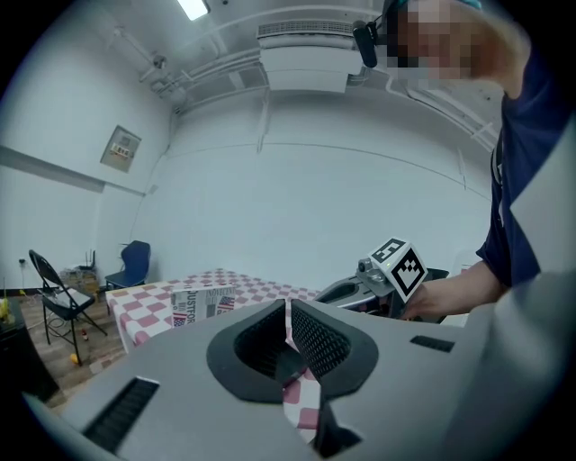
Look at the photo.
Input: Give me the depth of the newspaper-print box at column 203, row 304. Tell me briefly.
Output: Somewhere near 43 centimeters.
Input: is the surface at column 191, row 136 further away than 79 centimeters from cam
(Y/N)
Output: Y
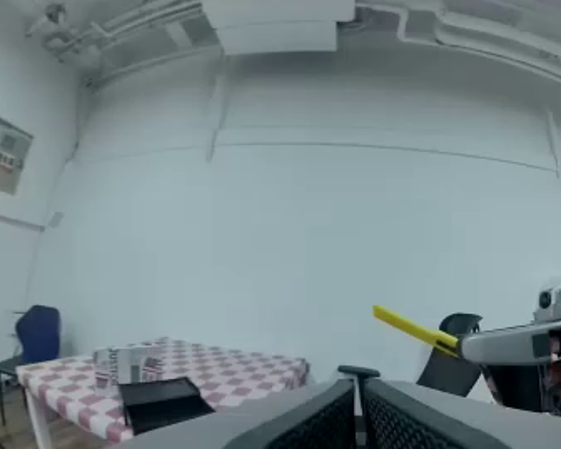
Input: Give me the depth of the box at column 164, row 403. Tell me briefly.
Output: Somewhere near 66 centimeters.
Input: is the surface at column 318, row 353 further away than 60 centimeters from cam
(Y/N)
Output: Y
